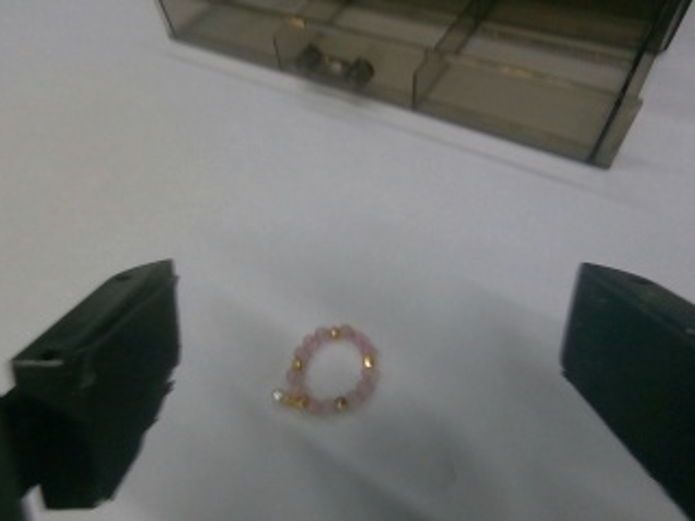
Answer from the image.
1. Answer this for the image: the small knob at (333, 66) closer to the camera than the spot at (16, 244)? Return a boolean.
false
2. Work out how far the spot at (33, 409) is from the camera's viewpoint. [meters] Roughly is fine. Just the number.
0.06
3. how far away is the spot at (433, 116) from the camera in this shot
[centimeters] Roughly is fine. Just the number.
20
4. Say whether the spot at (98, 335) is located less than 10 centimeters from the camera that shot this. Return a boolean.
true
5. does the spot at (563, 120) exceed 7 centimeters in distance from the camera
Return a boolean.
true
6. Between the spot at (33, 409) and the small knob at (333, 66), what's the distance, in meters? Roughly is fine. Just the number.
0.18
